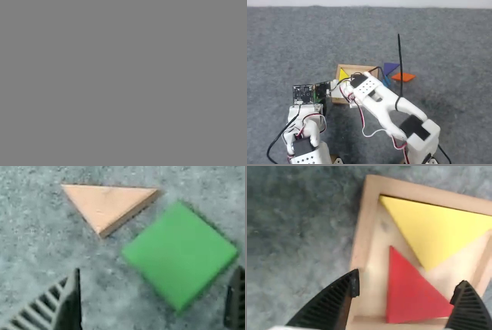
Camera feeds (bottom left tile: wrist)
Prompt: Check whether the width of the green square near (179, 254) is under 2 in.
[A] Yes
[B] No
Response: A

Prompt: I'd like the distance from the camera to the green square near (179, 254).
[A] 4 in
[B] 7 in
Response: B

